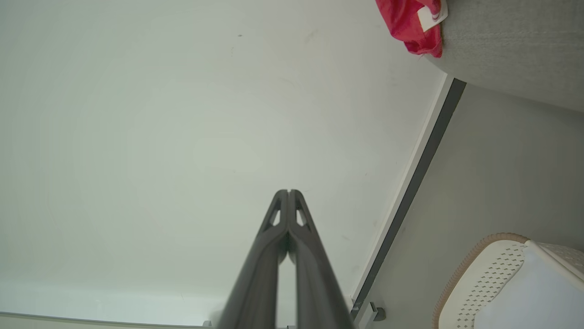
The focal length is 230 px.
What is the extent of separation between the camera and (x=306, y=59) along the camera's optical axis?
53.0cm

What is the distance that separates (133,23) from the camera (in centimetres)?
46.9

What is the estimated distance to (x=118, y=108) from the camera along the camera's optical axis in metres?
0.563

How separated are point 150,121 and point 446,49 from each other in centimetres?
65.0

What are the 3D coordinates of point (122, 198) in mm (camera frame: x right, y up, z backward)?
(-545, -52, -708)

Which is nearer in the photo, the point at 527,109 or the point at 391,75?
the point at 527,109

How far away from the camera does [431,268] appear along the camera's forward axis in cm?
66.1

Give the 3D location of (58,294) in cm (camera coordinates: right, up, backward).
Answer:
(-107.3, -51.7, -95.5)

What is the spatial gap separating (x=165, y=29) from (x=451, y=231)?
0.870m

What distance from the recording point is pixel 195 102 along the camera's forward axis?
1.862 ft

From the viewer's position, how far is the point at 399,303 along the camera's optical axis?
0.795m

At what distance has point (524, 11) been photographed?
5.80 inches

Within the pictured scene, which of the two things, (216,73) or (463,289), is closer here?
(463,289)

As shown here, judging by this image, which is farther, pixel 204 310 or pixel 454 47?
pixel 204 310

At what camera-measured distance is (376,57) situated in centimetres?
53.4

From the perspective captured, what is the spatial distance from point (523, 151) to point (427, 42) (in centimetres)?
37.3

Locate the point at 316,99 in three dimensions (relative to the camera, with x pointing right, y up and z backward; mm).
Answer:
(64, 214, -580)

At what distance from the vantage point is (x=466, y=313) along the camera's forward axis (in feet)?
1.438

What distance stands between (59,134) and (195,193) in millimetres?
394

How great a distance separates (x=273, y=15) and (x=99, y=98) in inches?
18.85

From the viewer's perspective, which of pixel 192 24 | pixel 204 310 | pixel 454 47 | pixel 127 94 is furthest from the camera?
pixel 204 310

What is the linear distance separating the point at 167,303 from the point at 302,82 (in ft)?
3.632

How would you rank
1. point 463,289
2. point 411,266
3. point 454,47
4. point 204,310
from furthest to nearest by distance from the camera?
point 204,310
point 411,266
point 463,289
point 454,47
